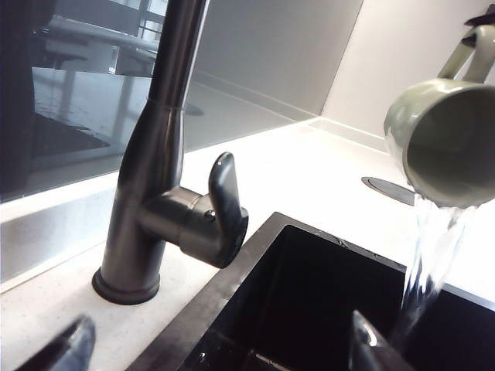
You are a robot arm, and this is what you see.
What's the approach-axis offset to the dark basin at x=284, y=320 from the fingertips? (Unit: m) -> 0.271 metres ahead.
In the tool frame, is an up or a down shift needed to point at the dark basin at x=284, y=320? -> Go down.
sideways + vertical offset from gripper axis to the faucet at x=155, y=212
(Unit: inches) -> Shift 2.2 inches left and 1.9 inches down.
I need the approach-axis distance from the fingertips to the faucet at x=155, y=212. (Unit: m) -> Approx. 0.129 metres.
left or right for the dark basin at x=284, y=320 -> It's right for the dark basin at x=284, y=320.
